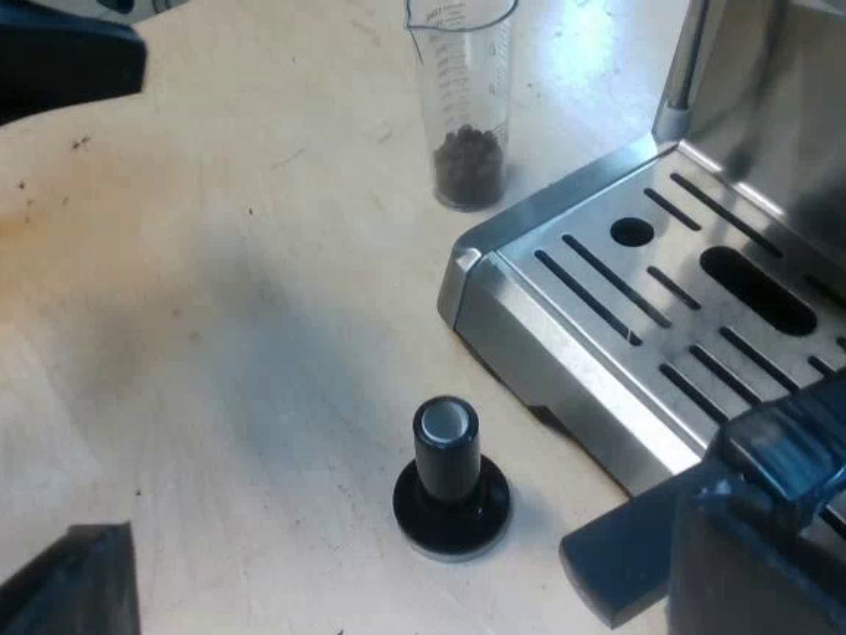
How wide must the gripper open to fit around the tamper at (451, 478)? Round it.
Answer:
5 centimeters or so.
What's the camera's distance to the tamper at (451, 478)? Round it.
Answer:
About 35 centimeters.
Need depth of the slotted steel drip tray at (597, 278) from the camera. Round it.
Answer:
It's about 39 centimeters away.
